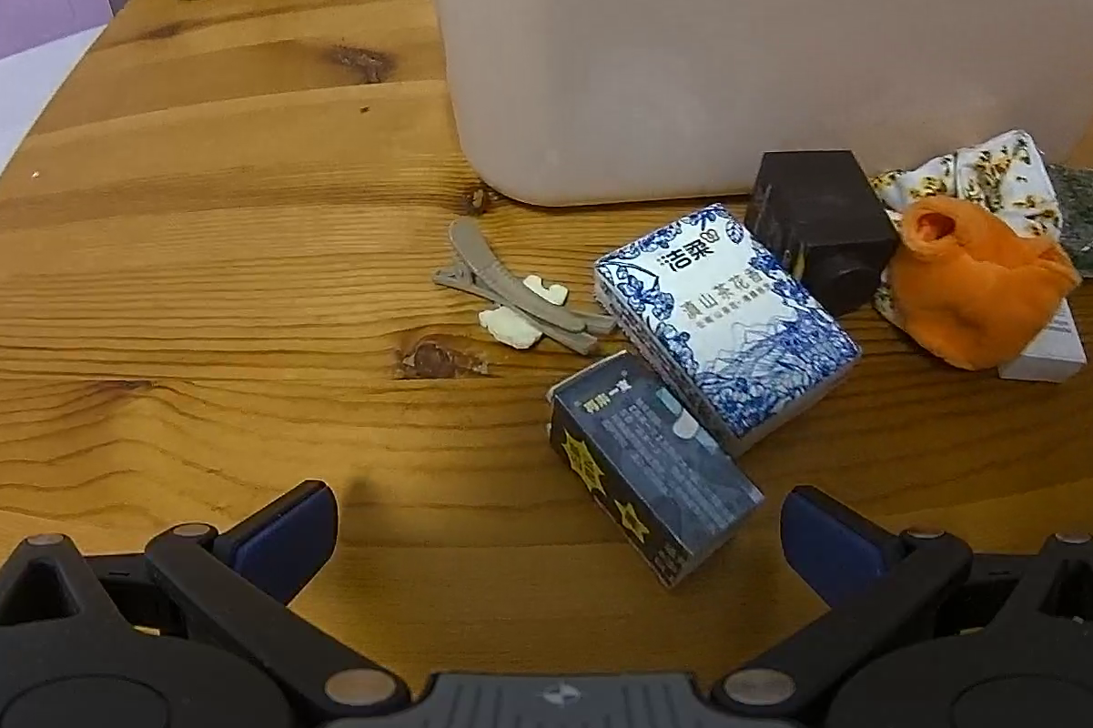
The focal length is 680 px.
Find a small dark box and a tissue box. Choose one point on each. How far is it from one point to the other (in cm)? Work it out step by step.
Small dark box: pixel (815, 210), depth: about 18.7 cm
Tissue box: pixel (744, 346), depth: about 16.9 cm
Gap across the image: about 4.7 cm
Depth gap = 18.7 - 16.9 = 1.8 cm
Straight-line distance = sqrt(gap across the image^2 + depth gap^2) = sqrt(4.7^2 + 1.8^2) = 5.0 cm
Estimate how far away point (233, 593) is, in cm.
7.5
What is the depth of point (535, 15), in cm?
15.3
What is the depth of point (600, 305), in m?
0.204
